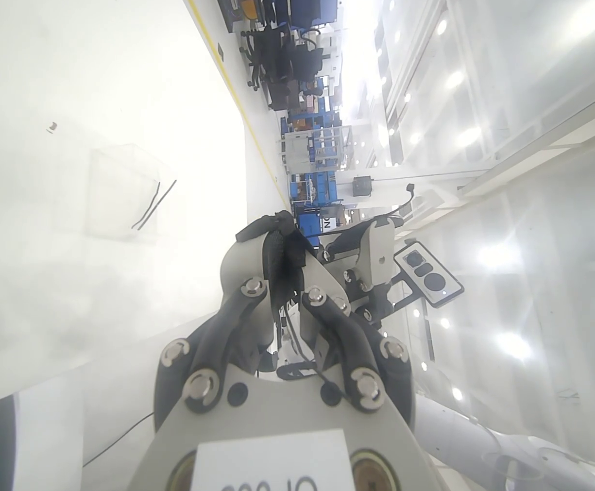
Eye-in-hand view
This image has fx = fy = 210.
Input: Do you think the spot at (491, 191) or the spot at (278, 264) is closer to the camera? Return JSON.
Output: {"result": "spot at (278, 264)"}
Input: How far is the spot at (184, 80) to the spot at (278, 264) (meters)? Return JSON.
Output: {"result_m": 0.45}
Input: Estimate, in the real 3D scene, the distance from the spot at (488, 266) to the spot at (402, 77). (in meters) Return JSON.
Output: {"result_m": 4.61}
Input: depth from camera for the spot at (439, 189)
(in meters) Return JSON.
Output: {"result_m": 5.20}
Input: Tell me the distance from the camera to the spot at (354, 178). (in meters) Return JSON.
Output: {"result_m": 5.52}
Input: What's the depth of the spot at (488, 266) in this frame (meters)? Return JSON.
Output: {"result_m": 4.40}
